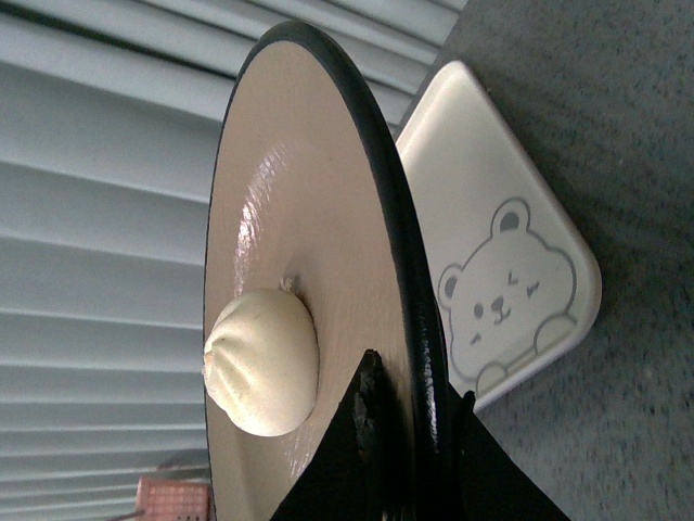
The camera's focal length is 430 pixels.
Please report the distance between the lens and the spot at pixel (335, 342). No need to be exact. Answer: It's 141 mm away.
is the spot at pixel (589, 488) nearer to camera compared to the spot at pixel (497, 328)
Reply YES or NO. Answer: YES
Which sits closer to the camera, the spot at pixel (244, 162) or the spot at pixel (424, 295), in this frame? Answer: It's the spot at pixel (424, 295).
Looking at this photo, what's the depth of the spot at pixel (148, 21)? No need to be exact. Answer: It's roughly 346 mm from the lens.
